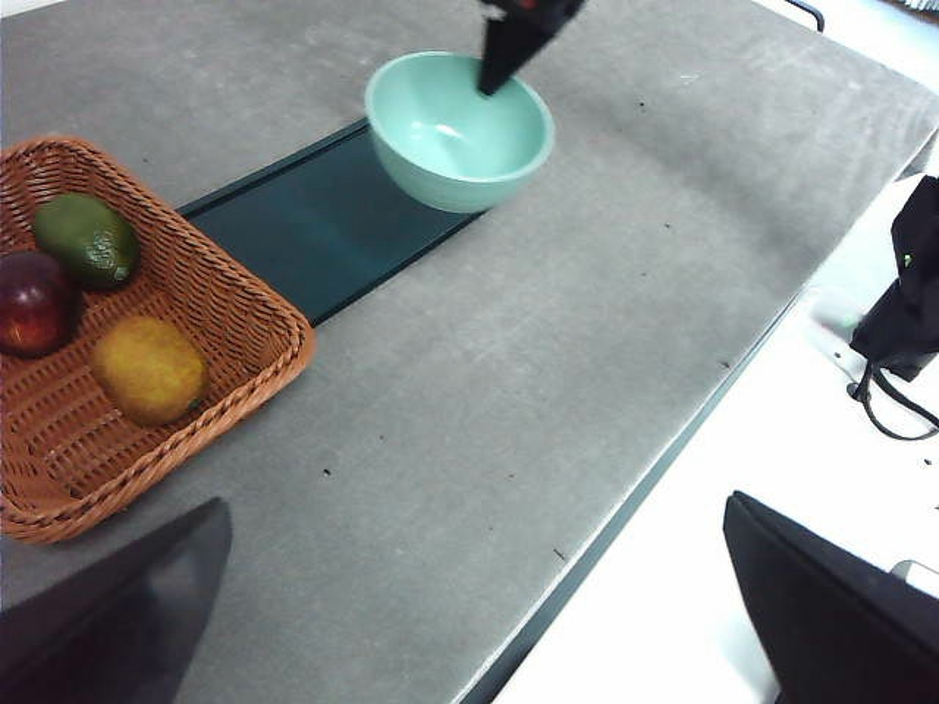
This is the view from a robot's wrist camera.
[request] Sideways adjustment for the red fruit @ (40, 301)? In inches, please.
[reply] Left by 10.8 in.
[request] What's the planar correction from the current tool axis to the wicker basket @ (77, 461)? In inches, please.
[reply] Left by 9.7 in, down by 5.3 in.
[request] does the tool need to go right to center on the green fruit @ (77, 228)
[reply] No.
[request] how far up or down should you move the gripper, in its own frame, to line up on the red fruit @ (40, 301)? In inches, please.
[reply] Down by 1.8 in.
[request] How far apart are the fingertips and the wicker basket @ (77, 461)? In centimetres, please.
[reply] 37.8 cm.
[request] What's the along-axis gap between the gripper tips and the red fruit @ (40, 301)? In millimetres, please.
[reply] 295 mm.
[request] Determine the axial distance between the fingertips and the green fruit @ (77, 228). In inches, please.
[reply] 13.5 in.
